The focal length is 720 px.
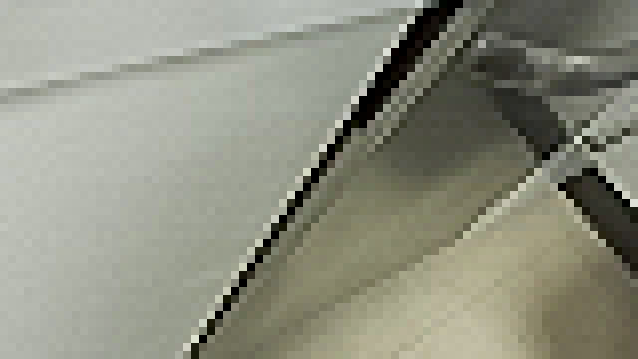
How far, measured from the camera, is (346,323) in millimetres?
1238

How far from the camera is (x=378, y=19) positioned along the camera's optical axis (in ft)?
1.229

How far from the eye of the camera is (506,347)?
135.2 centimetres

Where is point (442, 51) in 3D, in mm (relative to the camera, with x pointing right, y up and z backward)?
(71, 73, -408)

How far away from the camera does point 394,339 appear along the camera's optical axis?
1262 millimetres

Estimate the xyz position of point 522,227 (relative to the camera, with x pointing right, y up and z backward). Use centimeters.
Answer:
(44.4, -10.4, -155.9)

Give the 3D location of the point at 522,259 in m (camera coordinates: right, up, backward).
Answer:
(0.428, -0.167, -1.504)

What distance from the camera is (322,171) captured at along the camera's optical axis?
53.1 cm

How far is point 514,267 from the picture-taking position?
4.854 ft

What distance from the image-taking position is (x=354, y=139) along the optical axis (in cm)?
48.8

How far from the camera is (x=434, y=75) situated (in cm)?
42.0

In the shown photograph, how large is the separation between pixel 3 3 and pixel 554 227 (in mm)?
1541

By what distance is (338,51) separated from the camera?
379 mm
